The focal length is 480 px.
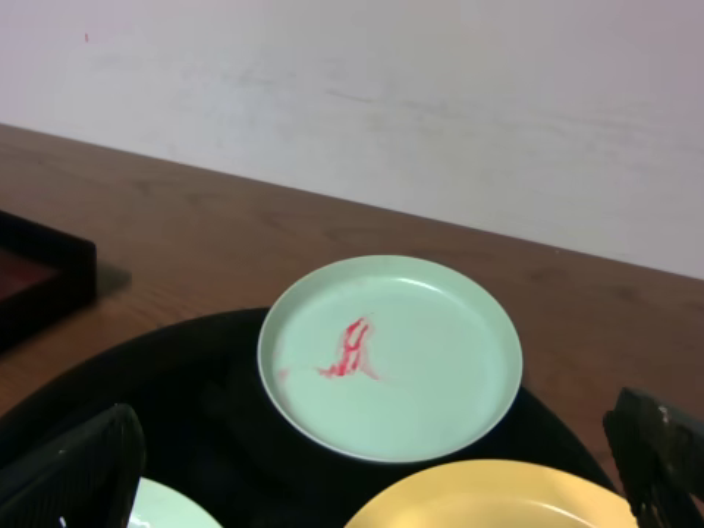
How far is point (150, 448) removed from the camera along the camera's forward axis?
28.6 centimetres

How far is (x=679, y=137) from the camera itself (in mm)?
489

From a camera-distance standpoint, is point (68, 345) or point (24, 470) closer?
point (24, 470)

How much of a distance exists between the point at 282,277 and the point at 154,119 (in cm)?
40.4

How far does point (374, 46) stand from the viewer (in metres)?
0.555

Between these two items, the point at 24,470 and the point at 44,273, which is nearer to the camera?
the point at 24,470

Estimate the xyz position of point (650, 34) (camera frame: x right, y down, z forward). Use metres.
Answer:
(0.297, -0.229, 0.462)

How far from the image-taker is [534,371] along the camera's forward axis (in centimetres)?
37.9

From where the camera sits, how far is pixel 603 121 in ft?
1.669

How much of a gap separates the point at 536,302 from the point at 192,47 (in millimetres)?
544

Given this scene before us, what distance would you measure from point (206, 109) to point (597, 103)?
50.4 centimetres

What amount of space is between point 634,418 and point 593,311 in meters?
0.421

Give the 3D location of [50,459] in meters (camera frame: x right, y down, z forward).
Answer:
(-0.046, 0.030, 0.073)

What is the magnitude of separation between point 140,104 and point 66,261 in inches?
14.75

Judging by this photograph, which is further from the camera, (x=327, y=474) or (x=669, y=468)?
(x=327, y=474)

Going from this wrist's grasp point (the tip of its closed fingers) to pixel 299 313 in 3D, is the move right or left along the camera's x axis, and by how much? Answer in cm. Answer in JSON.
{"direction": "left", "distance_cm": 4.3}

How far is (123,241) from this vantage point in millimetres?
514

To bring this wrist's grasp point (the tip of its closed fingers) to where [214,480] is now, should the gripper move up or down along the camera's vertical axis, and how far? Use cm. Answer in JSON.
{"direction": "down", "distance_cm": 8.8}

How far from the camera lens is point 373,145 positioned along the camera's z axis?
61.1cm

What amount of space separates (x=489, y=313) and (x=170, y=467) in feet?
0.789

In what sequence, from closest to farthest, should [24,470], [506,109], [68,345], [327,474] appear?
[24,470] → [327,474] → [68,345] → [506,109]

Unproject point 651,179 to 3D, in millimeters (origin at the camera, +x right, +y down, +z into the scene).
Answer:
(333, -94, 516)

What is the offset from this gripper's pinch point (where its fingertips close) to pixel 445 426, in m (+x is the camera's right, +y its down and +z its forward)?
(0.058, 0.070, 0.209)

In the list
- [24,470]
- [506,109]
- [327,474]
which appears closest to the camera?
[24,470]

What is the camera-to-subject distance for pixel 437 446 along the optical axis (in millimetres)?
291

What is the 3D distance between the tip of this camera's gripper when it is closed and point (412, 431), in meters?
0.222

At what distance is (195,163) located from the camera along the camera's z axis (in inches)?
28.57
